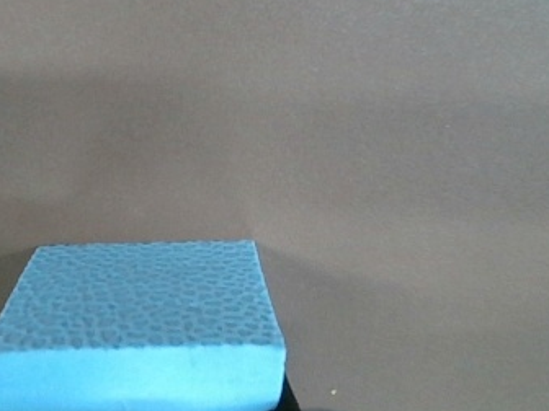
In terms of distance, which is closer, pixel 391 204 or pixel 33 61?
pixel 33 61

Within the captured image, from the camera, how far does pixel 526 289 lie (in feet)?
0.630

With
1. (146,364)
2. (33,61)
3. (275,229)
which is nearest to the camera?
(146,364)

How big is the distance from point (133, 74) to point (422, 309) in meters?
0.105

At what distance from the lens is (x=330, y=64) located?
0.540ft

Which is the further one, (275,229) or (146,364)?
(275,229)

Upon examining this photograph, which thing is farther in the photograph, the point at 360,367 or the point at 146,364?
the point at 360,367

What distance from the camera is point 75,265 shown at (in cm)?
15.7

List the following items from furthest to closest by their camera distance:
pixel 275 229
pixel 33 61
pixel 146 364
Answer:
pixel 275 229, pixel 33 61, pixel 146 364

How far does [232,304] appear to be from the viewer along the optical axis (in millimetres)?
139

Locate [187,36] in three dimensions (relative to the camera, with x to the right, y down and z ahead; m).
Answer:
(-0.022, -0.043, 0.157)

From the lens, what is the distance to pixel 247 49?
160 millimetres

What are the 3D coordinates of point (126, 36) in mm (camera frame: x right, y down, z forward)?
(-38, -43, 155)

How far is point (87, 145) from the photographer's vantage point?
0.533ft

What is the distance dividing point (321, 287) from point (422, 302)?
0.096 ft

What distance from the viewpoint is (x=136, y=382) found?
0.122 meters

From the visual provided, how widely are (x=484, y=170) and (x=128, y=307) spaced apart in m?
0.103

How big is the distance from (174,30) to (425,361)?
0.390 feet

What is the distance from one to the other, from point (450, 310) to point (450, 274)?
11mm

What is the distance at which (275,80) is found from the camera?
16.4cm

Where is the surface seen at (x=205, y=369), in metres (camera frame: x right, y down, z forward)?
(-0.014, 0.031, 0.123)

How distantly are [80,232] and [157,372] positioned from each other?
0.202 feet

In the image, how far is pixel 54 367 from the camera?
0.118 metres
